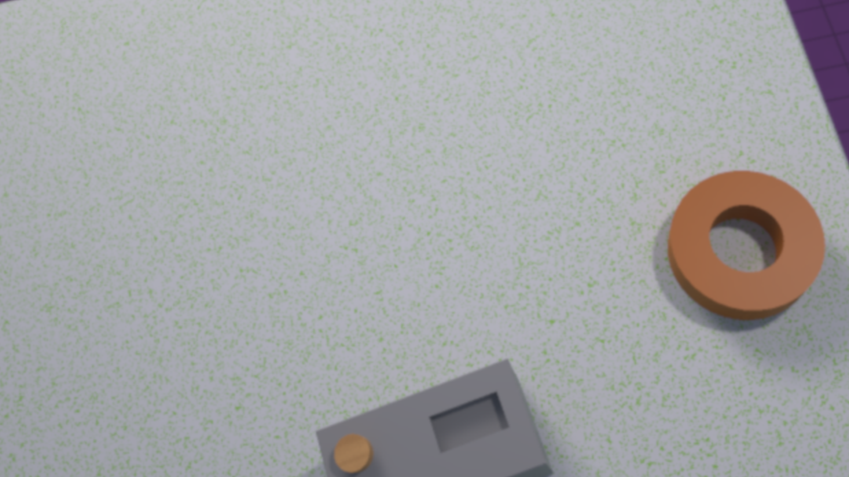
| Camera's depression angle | 68 deg |
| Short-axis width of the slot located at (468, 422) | 1.5 centimetres |
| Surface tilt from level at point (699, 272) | 0 deg |
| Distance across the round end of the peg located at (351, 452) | 1.4 centimetres |
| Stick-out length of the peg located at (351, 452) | 0.6 centimetres |
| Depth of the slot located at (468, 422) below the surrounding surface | 0.6 centimetres |
